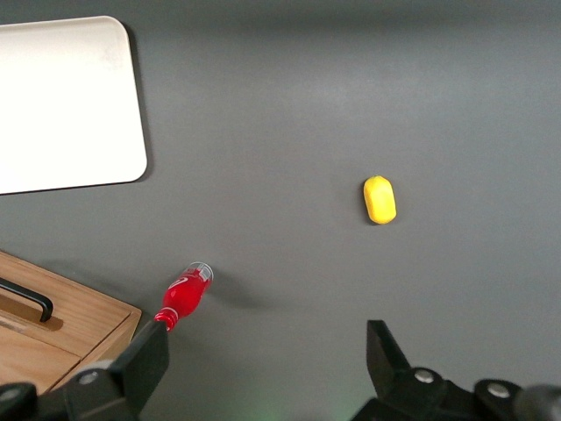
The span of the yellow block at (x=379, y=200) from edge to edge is forty-five millimetres.
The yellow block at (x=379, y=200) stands forty-one millimetres high.
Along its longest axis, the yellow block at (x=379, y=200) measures eighty-one millimetres.
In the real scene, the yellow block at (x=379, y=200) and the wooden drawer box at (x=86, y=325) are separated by five hundred six millimetres, point to point.
